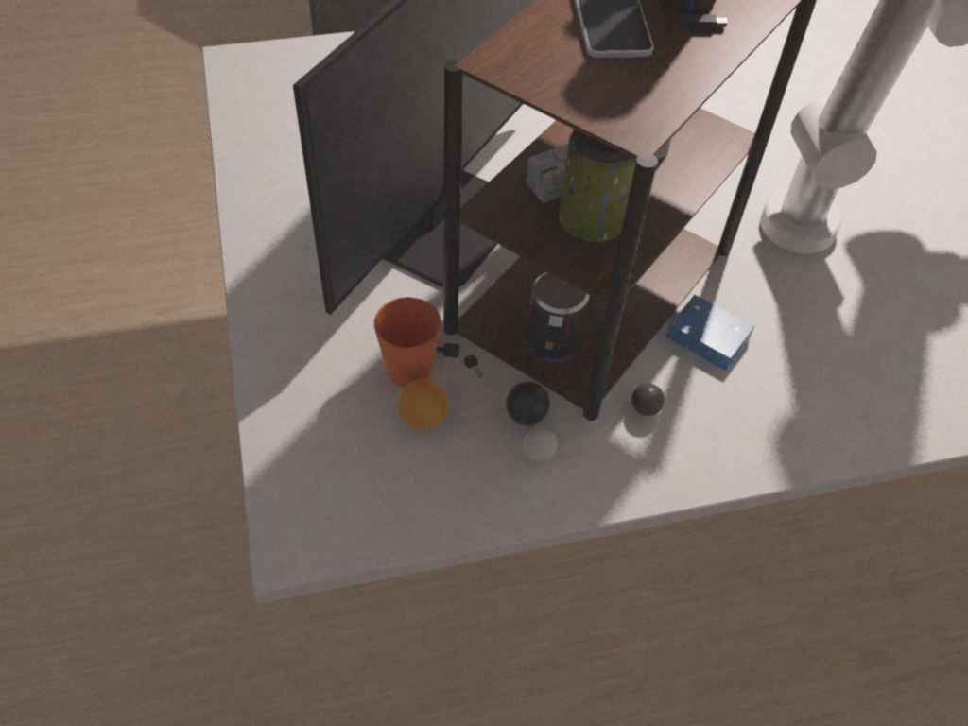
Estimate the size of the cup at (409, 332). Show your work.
Physical size ≈ 10.7 cm
Endpoints: (400, 298), (423, 378)
Apparent size = √((423 − 400)² + (378 − 298)²) = 83 px
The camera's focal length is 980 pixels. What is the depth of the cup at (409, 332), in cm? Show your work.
Depth = focal length × physical size ÷ apparent size = 980 × 10.7 ÷ 83 = 126.3 cm
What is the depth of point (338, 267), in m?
1.218
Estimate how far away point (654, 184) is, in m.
1.225
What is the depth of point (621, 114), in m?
0.971
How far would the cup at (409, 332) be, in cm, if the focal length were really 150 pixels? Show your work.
Depth = focal length × physical size ÷ apparent size = 150 × 10.7 ÷ 83 = 19.3 cm
